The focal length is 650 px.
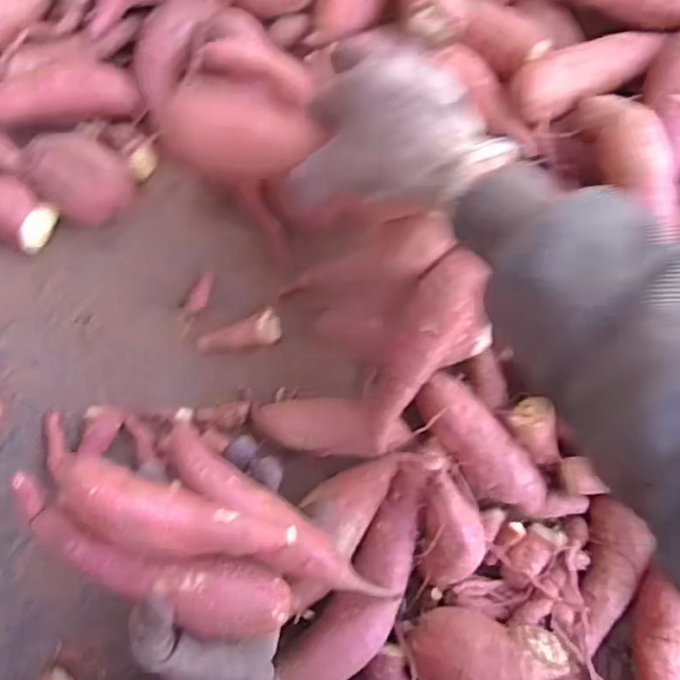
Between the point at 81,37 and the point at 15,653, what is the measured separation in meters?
0.489

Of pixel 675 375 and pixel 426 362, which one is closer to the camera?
pixel 675 375

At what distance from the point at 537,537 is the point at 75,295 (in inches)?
16.13

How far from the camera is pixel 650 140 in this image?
50.3 cm

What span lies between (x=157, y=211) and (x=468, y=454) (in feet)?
1.025

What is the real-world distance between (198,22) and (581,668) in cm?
56.9

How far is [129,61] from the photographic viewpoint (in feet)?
1.750

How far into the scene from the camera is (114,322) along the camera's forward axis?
1.682 feet

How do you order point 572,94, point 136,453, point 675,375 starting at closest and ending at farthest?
point 675,375 < point 136,453 < point 572,94

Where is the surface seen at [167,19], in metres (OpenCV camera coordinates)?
(-0.140, -0.248, 0.515)

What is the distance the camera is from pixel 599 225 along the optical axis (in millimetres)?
340

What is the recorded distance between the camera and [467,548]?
0.475 m

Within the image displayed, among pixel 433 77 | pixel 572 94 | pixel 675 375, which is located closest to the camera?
pixel 675 375

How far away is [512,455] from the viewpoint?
0.497 metres

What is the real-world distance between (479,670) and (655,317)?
0.277 m

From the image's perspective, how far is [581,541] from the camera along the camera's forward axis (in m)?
0.513

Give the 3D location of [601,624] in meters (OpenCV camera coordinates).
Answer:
(0.192, 0.217, 0.503)

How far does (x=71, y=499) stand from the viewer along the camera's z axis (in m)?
0.349

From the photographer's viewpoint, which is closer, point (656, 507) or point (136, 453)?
point (656, 507)

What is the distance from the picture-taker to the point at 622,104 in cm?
52.4

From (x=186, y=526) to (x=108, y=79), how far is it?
0.371 m

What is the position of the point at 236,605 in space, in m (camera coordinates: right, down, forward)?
(-0.063, 0.158, 0.364)
